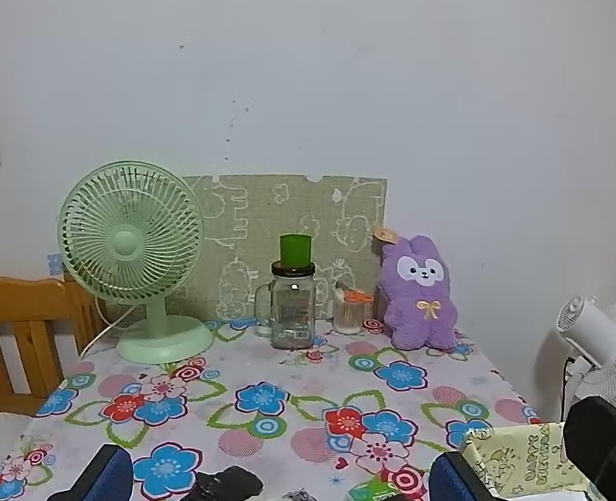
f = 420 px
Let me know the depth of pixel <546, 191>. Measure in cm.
81.6cm

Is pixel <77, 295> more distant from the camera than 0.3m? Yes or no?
yes

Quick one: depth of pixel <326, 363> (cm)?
63.2cm

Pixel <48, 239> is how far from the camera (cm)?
73.0cm

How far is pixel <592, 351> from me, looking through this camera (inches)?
28.0in

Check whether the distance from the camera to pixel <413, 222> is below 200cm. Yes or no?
yes

